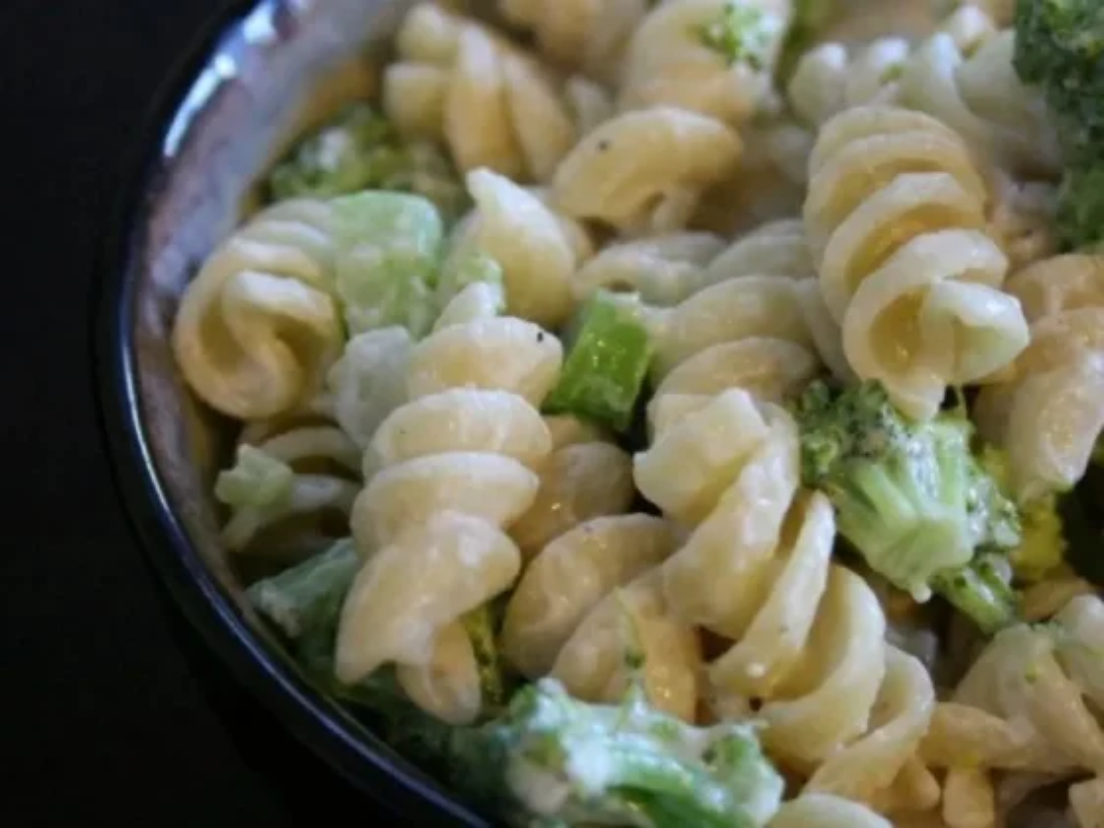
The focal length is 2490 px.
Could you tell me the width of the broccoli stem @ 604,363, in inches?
0.3 in.

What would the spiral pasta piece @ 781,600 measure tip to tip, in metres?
0.039 m.

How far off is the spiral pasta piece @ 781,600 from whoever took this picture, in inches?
8.3 in.

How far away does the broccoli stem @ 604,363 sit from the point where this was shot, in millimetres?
231 mm.

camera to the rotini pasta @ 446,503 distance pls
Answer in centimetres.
21.8 cm.

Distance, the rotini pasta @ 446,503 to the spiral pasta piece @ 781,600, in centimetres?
3.1 cm.

